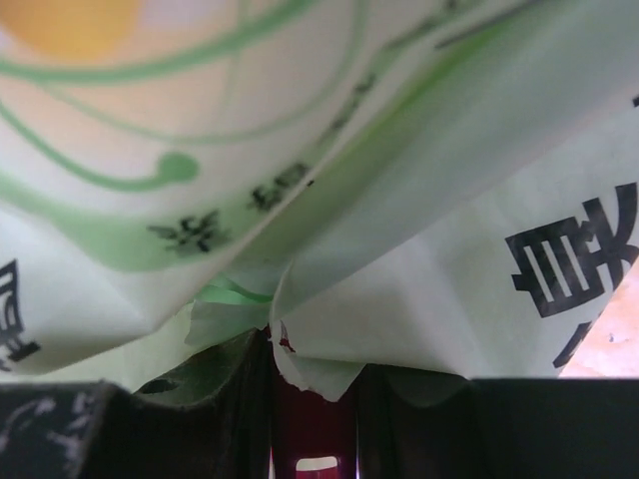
distant one of the surface at column 583, row 454, the surface at column 362, row 270:
The surface at column 362, row 270.
the surface at column 259, row 358 range from camera:
3.8 inches.
Distance (the surface at column 617, row 315, the surface at column 583, row 454):
9.8 inches.
